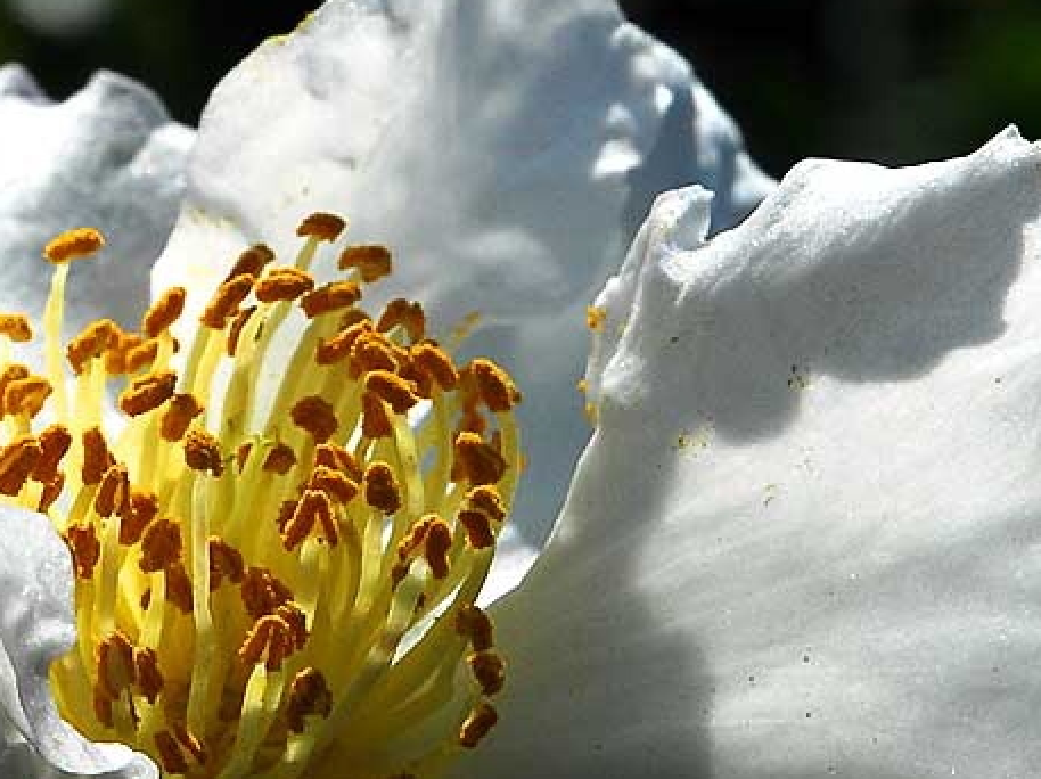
What depth would a depth sensor at the camera report for the flower's yellow core at 260,529? Measure in inches. Format: JSON
Answer:
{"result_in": 7.0}
Give me the depth of the white petal at 470,156. Measure in inches. Format: JSON
Answer:
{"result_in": 7.6}
